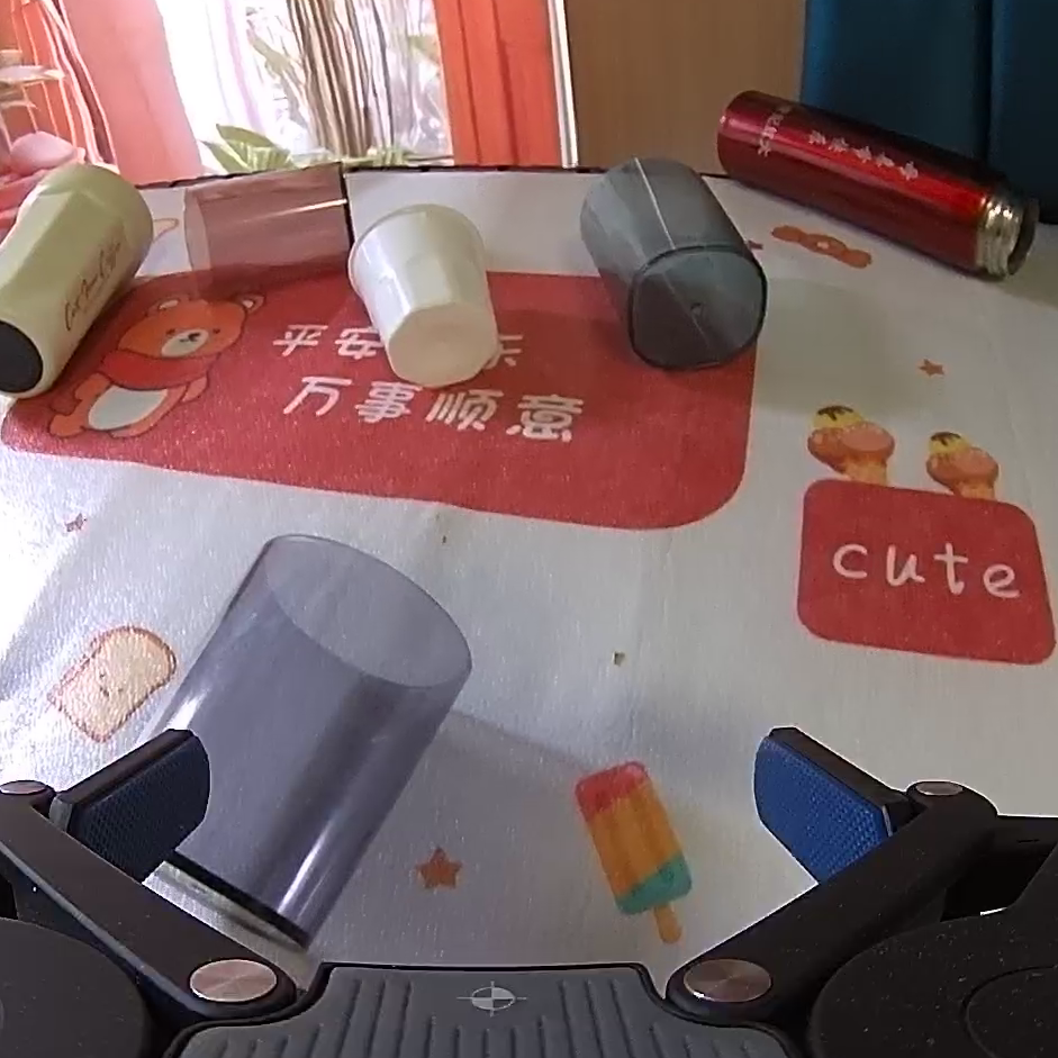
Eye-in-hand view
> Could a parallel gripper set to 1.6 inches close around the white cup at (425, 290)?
No.
